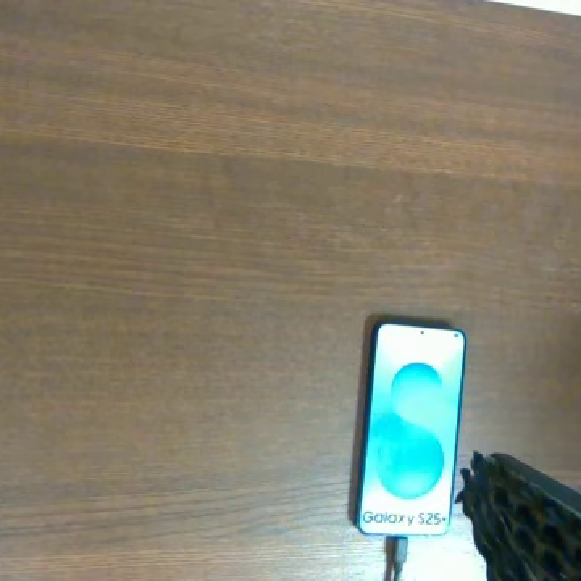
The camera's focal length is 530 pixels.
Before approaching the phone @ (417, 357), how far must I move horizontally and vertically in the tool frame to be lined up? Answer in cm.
right: 13.7 cm / down: 14.7 cm
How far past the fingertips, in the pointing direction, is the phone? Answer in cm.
around 26.4 cm
